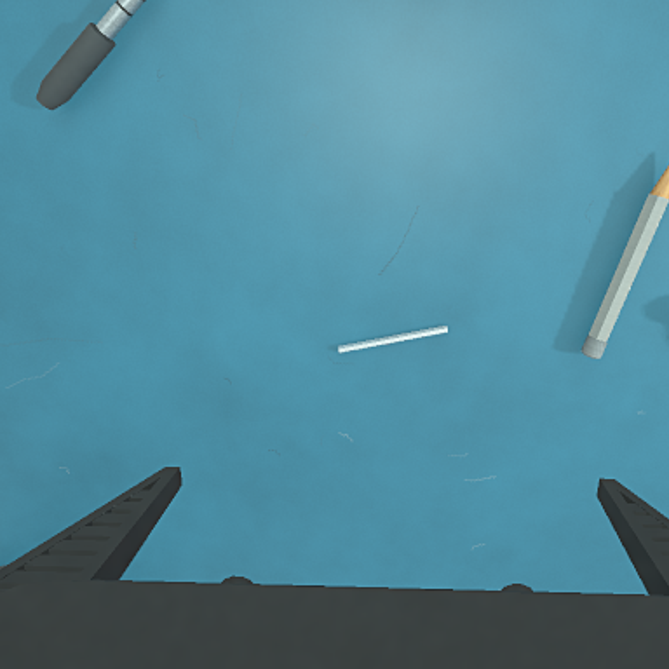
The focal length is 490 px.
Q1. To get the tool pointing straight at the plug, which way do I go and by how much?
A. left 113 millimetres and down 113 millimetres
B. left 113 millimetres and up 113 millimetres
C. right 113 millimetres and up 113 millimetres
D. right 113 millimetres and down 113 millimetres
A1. B.

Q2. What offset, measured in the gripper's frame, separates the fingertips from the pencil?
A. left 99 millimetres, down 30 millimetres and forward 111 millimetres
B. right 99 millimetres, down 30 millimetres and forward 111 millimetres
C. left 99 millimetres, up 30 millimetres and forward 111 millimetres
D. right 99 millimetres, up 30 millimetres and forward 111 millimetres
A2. D.

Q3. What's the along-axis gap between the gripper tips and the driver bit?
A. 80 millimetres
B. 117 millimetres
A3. B.

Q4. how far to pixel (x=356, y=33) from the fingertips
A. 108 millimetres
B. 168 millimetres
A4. B.

